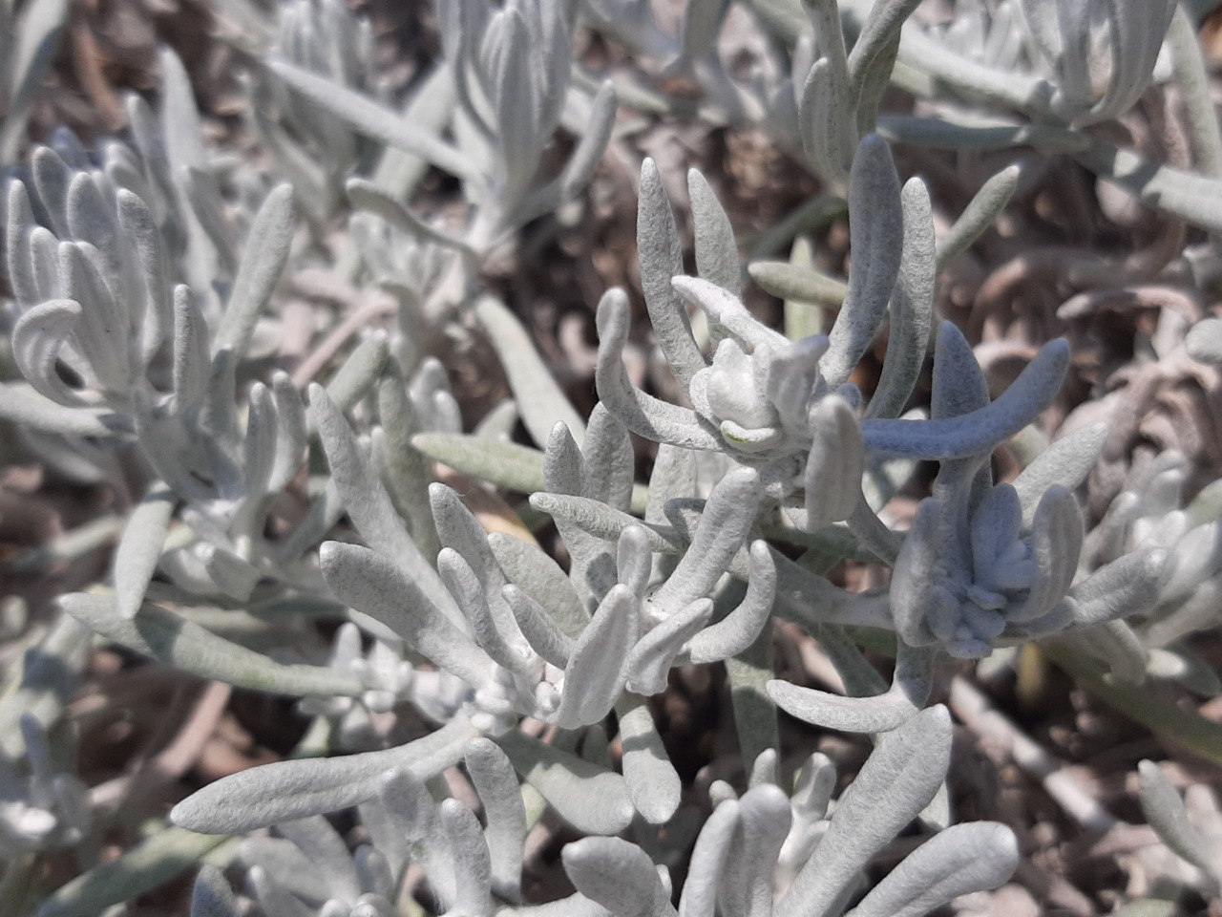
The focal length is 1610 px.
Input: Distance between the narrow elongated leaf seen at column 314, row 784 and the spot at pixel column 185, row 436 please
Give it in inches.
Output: Approximately 1.9 inches
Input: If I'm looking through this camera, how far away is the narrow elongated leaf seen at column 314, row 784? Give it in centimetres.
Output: Approximately 15.4 centimetres
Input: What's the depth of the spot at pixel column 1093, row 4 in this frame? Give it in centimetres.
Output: Approximately 17.7 centimetres
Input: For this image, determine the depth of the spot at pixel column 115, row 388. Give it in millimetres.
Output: Approximately 177 millimetres
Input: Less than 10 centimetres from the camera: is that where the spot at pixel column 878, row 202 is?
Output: No
